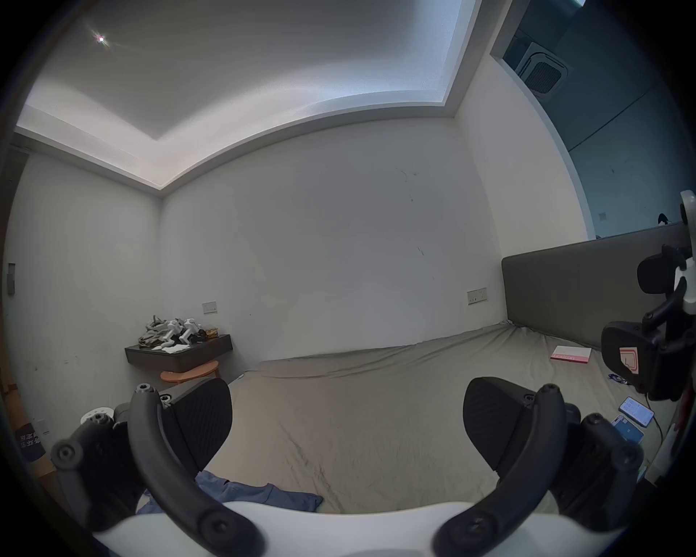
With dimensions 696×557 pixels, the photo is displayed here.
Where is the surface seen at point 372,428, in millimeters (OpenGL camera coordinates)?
(83, -519, -591)

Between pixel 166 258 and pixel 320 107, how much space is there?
7.043ft

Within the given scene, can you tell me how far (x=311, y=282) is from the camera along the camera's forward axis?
1475 mm

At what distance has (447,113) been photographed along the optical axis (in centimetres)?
132.5

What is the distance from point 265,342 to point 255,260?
2.132 ft

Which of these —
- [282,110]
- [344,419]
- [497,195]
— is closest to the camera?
[344,419]

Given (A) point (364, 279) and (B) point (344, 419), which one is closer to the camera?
(B) point (344, 419)

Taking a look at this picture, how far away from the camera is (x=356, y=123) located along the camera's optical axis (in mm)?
1454

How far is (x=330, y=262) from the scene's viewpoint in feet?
4.803

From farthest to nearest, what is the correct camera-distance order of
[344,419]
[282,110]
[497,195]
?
[282,110] > [497,195] > [344,419]

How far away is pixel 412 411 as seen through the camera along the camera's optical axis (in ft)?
2.121

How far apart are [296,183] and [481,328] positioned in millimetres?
1838

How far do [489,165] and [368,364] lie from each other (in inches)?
67.02

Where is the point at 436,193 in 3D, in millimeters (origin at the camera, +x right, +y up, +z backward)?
(678, 660, -1397)

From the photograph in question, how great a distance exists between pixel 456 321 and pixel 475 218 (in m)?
0.802

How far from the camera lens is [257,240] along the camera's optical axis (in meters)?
1.521

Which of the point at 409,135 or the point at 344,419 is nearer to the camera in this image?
the point at 344,419

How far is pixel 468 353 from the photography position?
1002mm

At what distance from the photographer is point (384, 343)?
4.651 ft

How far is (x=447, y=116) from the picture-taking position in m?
1.366

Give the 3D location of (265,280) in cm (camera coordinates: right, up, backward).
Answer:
(-63.9, -0.9, -151.1)

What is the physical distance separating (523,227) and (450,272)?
634 mm

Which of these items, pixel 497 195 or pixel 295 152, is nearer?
pixel 497 195
